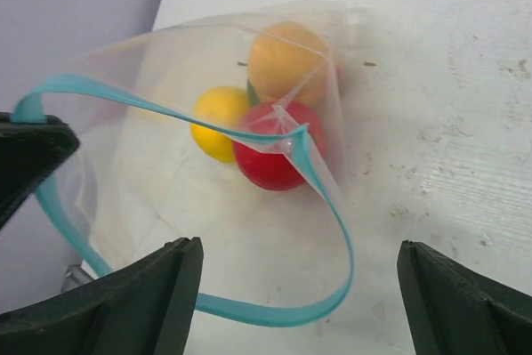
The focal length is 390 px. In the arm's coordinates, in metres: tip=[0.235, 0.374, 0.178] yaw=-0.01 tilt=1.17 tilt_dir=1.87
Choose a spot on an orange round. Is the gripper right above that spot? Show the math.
Orange round: pixel (288, 62)
Where the gripper would land: (435, 261)
Gap right in the picture ~ -0.104 m
Gap up in the picture ~ 0.175 m
Picture right, in the arm's axes = (cos(yaw), sin(yaw)) = (cos(-0.01), sin(-0.01)) = (1.000, -0.010)
Picture up, in the arm's axes = (-sin(yaw), cos(yaw)) = (0.010, 1.000)
Move = gap right * picture right + gap up * picture up = -0.104 * (1.000, -0.010) + 0.175 * (0.010, 1.000) = (-0.102, 0.176) m
Target = tip + move = (0.235, 0.374) + (-0.102, 0.176) = (0.133, 0.550) m
Length of the move = sqrt((-0.102)**2 + 0.176**2) = 0.203 m
Lined up (within 0.02 m)? 0.203 >= 0.02, so no
